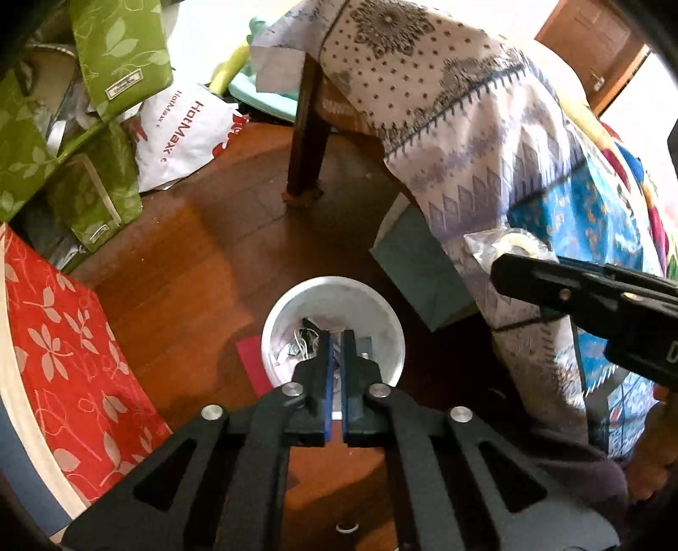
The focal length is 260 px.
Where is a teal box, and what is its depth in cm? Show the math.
Location: (420, 271)
Edges: (385, 215), (451, 324)
Span in pixels = sqrt((451 - 385)^2 + (324 - 215)^2) = 127 px
Real span ≈ 28.1 cm
Depth = focal length * real span / span in pixels = 260 * 28.1 / 127 = 57.5 cm
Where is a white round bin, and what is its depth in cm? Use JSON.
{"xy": [339, 297], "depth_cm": 37.5}
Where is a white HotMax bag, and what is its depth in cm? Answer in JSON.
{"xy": [182, 127], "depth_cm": 46.0}
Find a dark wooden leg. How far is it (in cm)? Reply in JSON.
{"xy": [307, 127], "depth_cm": 40.8}
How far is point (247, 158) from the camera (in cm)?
63.1
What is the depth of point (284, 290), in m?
0.523
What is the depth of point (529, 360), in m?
0.225
